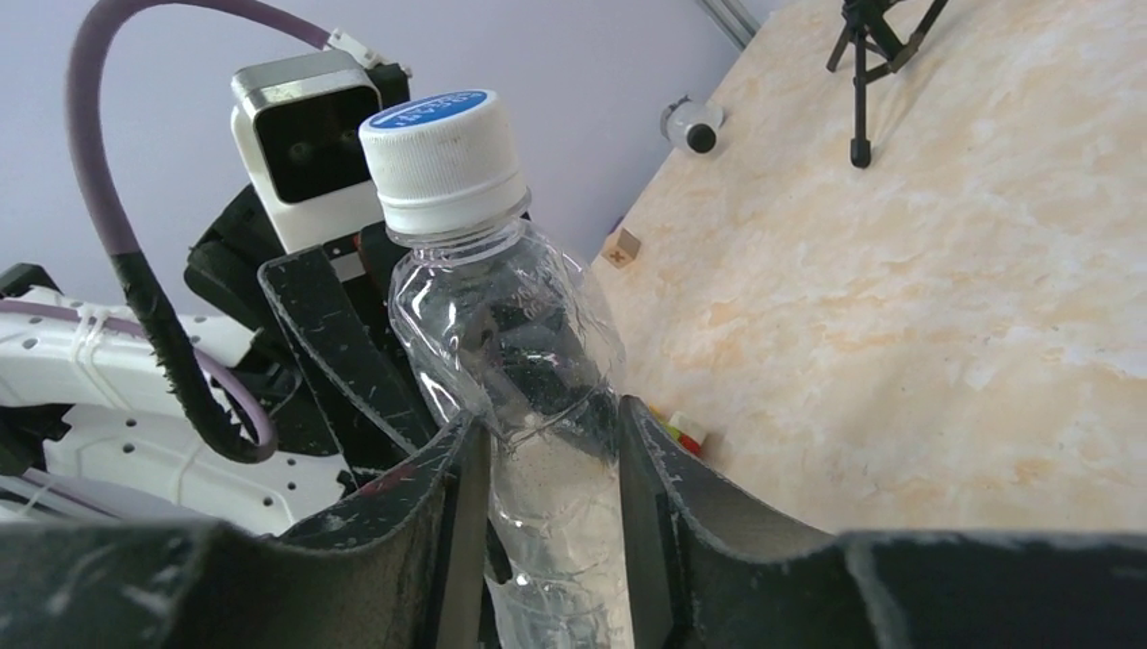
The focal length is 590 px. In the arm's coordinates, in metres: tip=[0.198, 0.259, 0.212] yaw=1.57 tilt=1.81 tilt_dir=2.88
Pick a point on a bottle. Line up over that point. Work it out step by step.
Bottle: pixel (499, 314)
Spot straight below the gripper: (558, 409)
Error right in the picture: about 0.016 m, ignoring height (the point only appears left of the landing spot because of the viewpoint)
Error up in the picture: about -0.011 m, ignoring height (the point only appears above the landing spot because of the viewpoint)
Picture right, in the arm's axes = (cos(yaw), sin(yaw)) = (cos(1.57), sin(1.57)) = (0.001, 1.000)
Picture up, in the arm's axes = (-sin(yaw), cos(yaw)) = (-1.000, 0.001)
Move = error right * picture right + error up * picture up = 0.016 * (0.001, 1.000) + (-0.011) * (-1.000, 0.001) = (0.011, 0.016) m
New position = tip + move = (0.198, 0.259) + (0.011, 0.016) = (0.209, 0.275) m
Distance to move = sqrt(0.011^2 + 0.016^2) = 0.019 m
Already lined up (within 0.02 m)? 0.019 < 0.02, so yes
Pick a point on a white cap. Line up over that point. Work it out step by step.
White cap: pixel (440, 152)
Spot straight below the gripper: (558, 409)
Error right in the picture: about 0.033 m, ignoring height (the point only appears left of the landing spot because of the viewpoint)
Error up in the picture: about -0.008 m, ignoring height (the point only appears above the landing spot because of the viewpoint)
Picture right, in the arm's axes = (cos(yaw), sin(yaw)) = (cos(1.57), sin(1.57)) = (0.001, 1.000)
Picture up, in the arm's axes = (-sin(yaw), cos(yaw)) = (-1.000, 0.001)
Move = error right * picture right + error up * picture up = 0.033 * (0.001, 1.000) + (-0.008) * (-1.000, 0.001) = (0.008, 0.033) m
New position = tip + move = (0.198, 0.259) + (0.008, 0.033) = (0.206, 0.292) m
Distance to move = sqrt(0.008^2 + 0.033^2) = 0.034 m
Already lined up (within 0.02 m)? 0.034 >= 0.02, so no
